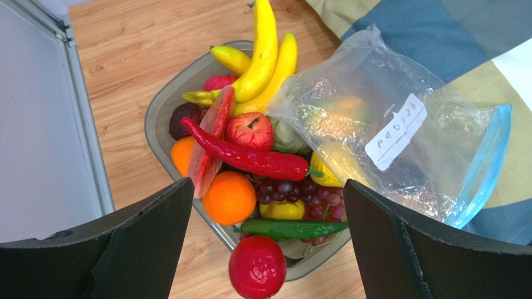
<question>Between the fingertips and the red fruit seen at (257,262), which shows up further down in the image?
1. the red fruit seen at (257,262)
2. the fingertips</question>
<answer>1</answer>
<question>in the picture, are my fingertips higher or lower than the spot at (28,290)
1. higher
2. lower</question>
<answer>1</answer>
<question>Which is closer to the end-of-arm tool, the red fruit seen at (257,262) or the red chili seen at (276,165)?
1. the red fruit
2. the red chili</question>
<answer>2</answer>
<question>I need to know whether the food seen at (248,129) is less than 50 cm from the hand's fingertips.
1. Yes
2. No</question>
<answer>1</answer>
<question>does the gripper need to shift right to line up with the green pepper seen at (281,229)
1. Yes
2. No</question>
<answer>1</answer>
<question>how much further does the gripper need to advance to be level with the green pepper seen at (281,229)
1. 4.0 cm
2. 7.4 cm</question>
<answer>2</answer>
